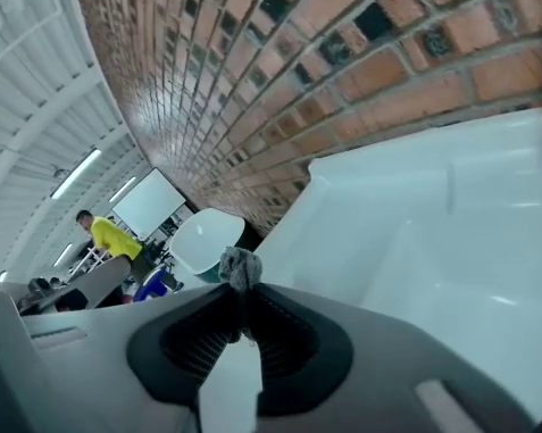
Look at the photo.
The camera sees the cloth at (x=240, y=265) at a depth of 92 millimetres.
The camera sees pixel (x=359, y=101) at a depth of 233 millimetres.
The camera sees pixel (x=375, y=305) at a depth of 175 millimetres.
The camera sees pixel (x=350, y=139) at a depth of 301 millimetres.
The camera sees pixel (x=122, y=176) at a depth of 2967 millimetres.
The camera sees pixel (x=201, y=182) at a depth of 1343 millimetres.
